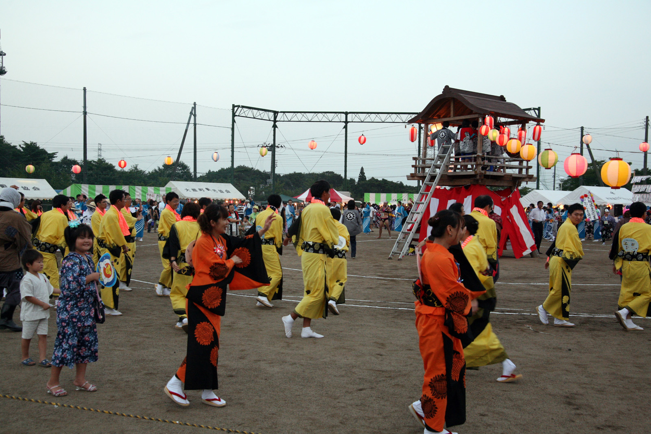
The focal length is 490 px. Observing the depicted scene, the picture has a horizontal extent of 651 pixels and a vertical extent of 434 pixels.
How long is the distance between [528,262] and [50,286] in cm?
1372

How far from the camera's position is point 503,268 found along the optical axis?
13797 mm

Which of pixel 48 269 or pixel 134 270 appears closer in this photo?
pixel 48 269

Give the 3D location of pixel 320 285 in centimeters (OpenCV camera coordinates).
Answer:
(-7, 86, 614)

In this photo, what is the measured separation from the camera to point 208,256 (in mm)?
3986

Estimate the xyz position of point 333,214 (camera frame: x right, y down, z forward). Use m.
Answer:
(0.15, -0.04, 8.91)

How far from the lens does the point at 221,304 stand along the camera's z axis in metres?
3.99

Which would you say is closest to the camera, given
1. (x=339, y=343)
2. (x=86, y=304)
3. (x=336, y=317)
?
(x=86, y=304)

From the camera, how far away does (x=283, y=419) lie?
3.76 metres

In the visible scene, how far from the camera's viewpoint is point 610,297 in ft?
31.2

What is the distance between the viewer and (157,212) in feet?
88.1

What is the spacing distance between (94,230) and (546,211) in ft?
72.8

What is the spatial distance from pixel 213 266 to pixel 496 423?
250 cm

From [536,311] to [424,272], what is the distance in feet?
18.2

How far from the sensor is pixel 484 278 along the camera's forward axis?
4605mm

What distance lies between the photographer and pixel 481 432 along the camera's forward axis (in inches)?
141

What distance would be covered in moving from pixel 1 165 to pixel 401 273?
34765mm

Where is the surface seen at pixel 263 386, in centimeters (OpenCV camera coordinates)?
(-57, 154, 446)

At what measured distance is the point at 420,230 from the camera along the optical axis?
16.2 meters

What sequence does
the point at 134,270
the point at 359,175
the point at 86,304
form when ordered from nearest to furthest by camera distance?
1. the point at 86,304
2. the point at 134,270
3. the point at 359,175

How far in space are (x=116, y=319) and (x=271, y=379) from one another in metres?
3.44

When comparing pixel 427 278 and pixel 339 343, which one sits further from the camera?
pixel 339 343

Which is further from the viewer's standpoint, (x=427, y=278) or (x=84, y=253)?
(x=84, y=253)
